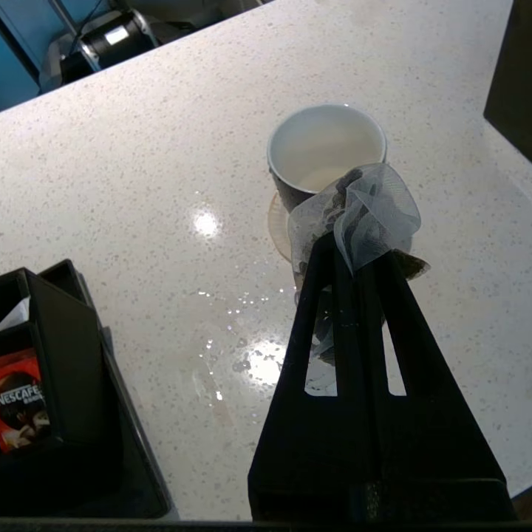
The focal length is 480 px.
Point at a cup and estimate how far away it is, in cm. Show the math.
Position in the image: (327, 151)
Endpoints: (271, 172), (372, 119)
Size in the image = √((372 − 271)² + (172 − 119)²) = 114 px
Physical size ≈ 9.0 cm
Depth = focal length × physical size / size in the image = 480 × 9.0 / 114 = 37.9 cm
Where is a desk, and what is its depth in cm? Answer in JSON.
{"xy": [131, 184], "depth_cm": 48.9}
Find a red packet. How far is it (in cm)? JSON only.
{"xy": [9, 398], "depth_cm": 33.6}
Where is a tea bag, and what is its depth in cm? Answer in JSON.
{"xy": [364, 210], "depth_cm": 13.0}
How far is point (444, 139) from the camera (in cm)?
48.1
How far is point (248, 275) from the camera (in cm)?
42.9
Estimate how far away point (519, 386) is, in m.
0.363
